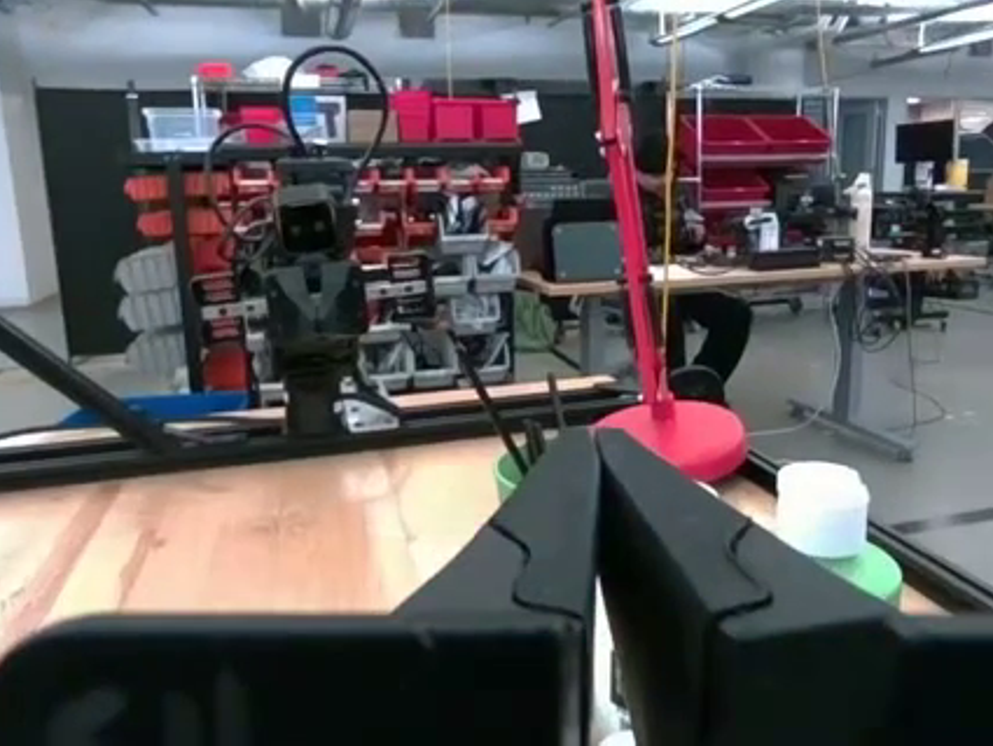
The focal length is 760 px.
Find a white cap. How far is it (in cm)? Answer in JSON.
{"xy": [821, 487], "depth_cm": 23.4}
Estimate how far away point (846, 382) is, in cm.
287.6
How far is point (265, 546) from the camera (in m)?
0.556
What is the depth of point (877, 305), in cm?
294.0
